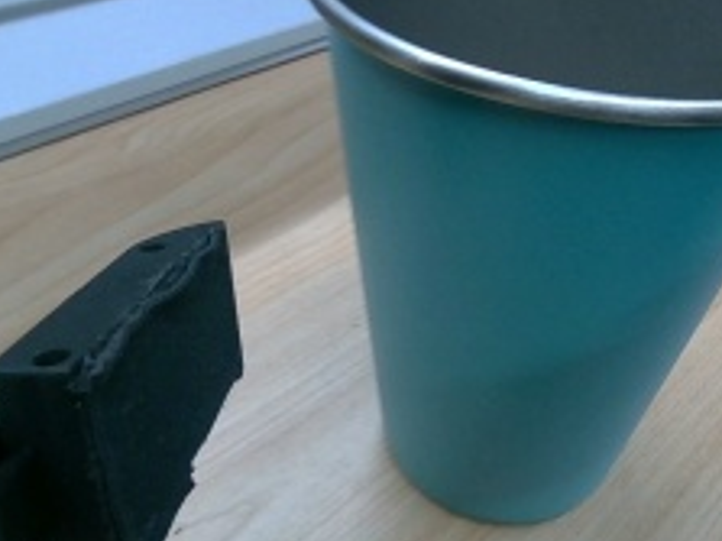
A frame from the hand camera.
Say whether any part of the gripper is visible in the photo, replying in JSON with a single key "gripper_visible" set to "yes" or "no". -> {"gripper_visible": "yes"}
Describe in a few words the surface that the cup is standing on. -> a light wood-grain surface
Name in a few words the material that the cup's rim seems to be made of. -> shiny silvery metal
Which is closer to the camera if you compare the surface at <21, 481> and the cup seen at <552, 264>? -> the surface at <21, 481>
